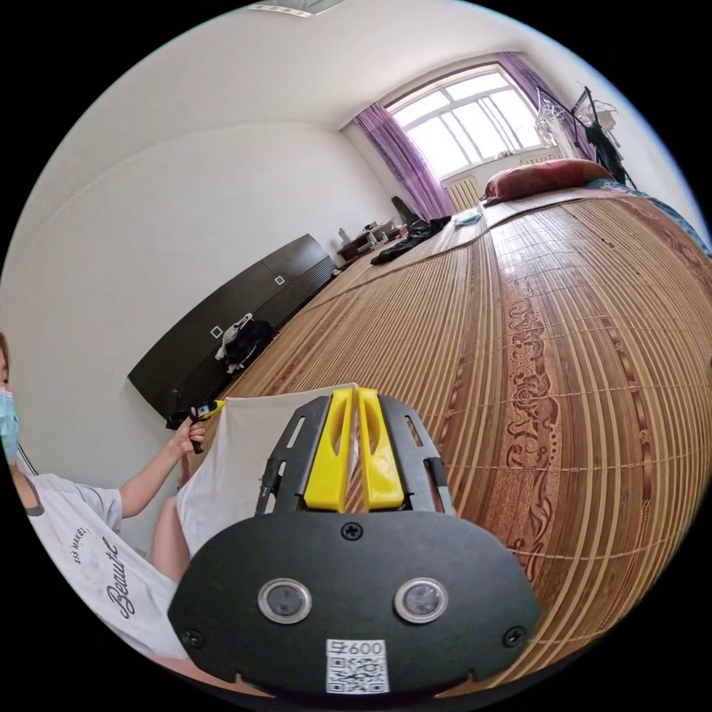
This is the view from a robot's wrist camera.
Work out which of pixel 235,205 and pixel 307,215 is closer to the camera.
pixel 235,205
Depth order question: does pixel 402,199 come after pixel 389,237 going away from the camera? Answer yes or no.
yes
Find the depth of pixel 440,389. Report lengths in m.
0.27 meters
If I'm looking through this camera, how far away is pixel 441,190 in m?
2.53 meters
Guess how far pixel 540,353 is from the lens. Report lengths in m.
0.18 meters
